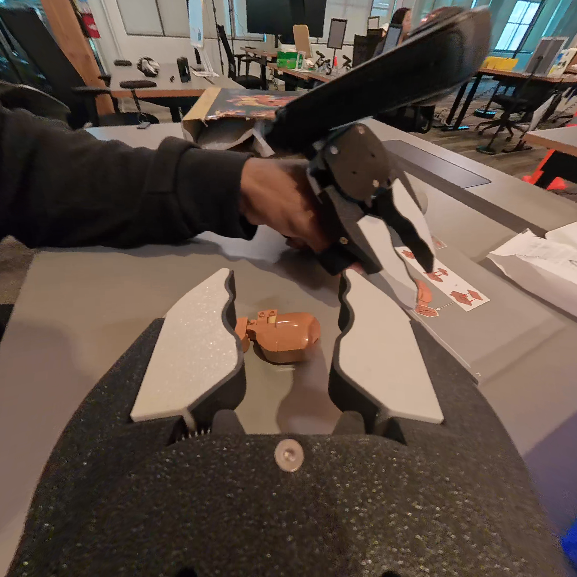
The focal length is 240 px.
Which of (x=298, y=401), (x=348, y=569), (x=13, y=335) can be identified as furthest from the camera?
(x=13, y=335)

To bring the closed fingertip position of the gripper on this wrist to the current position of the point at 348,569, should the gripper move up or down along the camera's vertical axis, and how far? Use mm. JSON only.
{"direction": "down", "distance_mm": 53}

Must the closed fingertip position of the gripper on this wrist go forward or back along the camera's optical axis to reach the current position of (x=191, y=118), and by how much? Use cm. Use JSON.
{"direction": "forward", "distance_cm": 22.3}

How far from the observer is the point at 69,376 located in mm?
174

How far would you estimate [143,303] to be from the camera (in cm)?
22.2

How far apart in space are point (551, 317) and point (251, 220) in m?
0.300

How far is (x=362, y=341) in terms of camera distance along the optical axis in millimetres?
82

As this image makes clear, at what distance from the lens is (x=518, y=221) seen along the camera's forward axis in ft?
1.152

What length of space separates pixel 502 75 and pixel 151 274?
15.964ft

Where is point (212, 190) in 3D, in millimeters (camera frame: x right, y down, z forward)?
(-70, -90, 224)

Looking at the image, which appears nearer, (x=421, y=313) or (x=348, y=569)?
(x=348, y=569)

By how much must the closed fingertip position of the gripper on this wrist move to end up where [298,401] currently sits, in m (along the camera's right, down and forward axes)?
(0.008, 0.088, 0.025)

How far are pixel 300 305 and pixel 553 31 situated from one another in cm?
757.8

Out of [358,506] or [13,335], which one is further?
[13,335]

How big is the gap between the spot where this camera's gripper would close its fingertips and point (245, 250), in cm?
14.9

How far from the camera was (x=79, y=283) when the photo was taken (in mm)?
235

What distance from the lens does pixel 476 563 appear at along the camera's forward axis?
0.038m

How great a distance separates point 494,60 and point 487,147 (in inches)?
43.42

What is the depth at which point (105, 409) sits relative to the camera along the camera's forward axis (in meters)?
0.061

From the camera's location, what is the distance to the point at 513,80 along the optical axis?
3092mm

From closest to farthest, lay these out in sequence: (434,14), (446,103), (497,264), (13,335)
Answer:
(434,14) → (13,335) → (497,264) → (446,103)

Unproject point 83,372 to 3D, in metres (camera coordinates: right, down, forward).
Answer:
(-0.149, 0.061, 0.176)

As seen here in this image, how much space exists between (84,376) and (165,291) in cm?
8.8

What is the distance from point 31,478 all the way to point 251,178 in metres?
0.244

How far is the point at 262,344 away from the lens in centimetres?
17.3

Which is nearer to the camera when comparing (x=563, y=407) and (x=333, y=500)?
(x=333, y=500)

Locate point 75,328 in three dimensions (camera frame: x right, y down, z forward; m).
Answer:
(-0.177, 0.033, 0.201)
